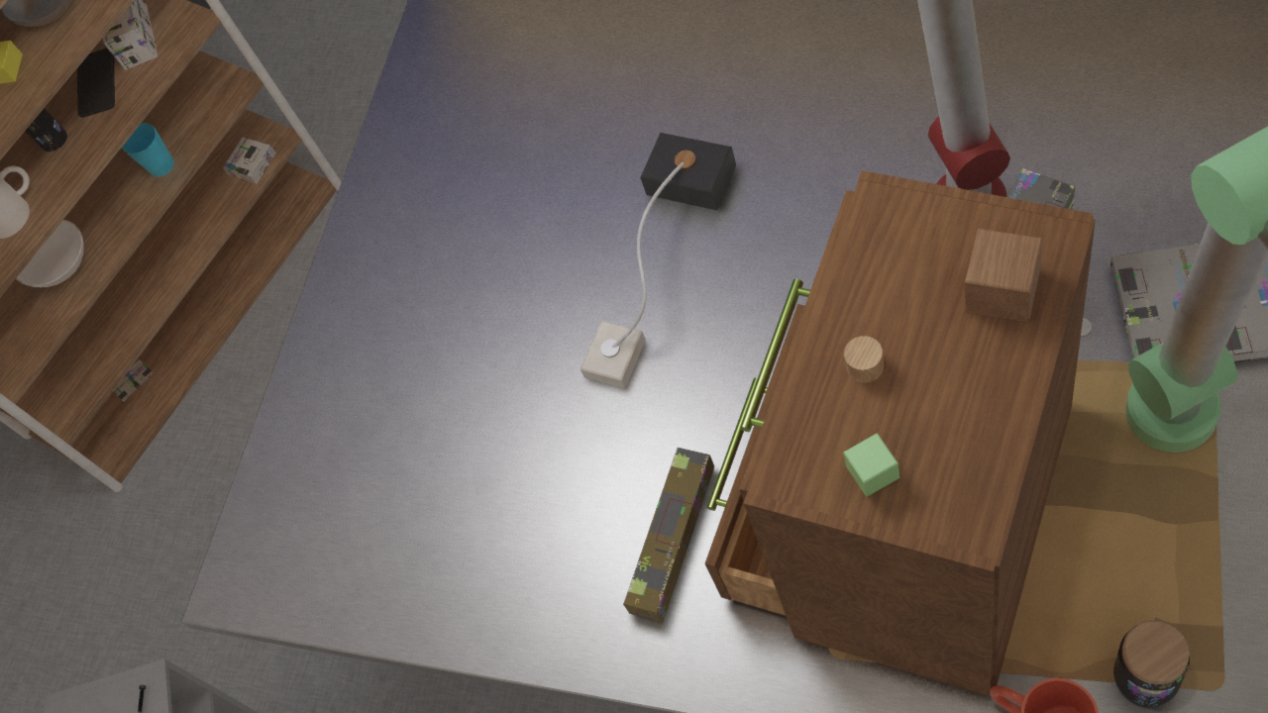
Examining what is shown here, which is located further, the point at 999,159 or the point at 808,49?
the point at 808,49

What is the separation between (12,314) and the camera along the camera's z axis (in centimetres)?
276.8

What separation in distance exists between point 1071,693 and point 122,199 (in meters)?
2.081

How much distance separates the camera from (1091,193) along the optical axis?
71.40 inches

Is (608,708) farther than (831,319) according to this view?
Yes

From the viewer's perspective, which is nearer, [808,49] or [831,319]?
[831,319]

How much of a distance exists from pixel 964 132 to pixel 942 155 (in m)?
0.070

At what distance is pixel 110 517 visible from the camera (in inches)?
117.41

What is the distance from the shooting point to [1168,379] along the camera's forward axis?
60.24 inches

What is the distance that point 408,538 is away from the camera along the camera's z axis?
1789 millimetres

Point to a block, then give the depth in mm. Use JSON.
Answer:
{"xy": [1003, 275], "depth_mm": 1269}

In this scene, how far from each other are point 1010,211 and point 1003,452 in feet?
0.802

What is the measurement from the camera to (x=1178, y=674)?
4.721 ft

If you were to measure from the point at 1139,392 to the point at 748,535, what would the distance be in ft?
1.494

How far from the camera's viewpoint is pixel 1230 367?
60.47 inches

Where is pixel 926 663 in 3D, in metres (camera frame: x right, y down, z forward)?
(0.307, 0.323, 1.533)

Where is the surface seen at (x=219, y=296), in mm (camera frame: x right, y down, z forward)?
(-899, -130, 3168)

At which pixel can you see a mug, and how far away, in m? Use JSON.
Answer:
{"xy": [1047, 698], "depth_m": 1.527}

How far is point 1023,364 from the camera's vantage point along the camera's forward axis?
4.224 feet
